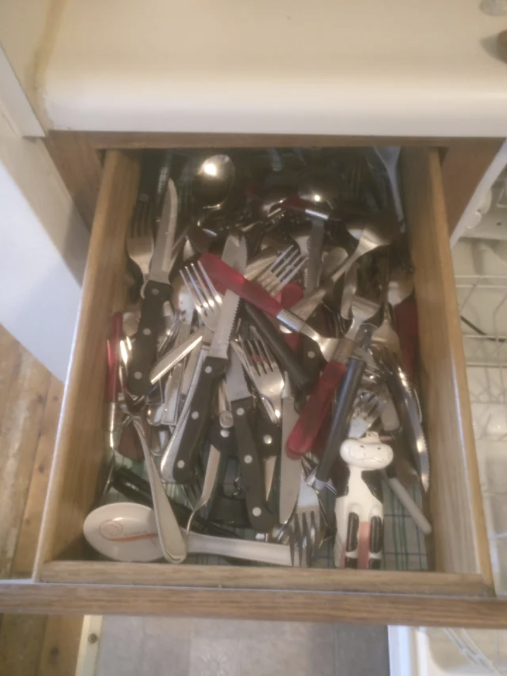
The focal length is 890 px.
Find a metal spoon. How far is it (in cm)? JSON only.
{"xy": [161, 506], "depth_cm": 73.4}
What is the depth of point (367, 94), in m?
0.701
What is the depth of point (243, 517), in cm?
76.7
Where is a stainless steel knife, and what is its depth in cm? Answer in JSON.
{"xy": [211, 370], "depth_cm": 78.5}
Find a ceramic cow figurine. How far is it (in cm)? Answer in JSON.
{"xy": [360, 504], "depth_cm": 73.5}
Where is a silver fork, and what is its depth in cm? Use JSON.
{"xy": [305, 526], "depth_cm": 75.1}
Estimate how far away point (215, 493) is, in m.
0.775
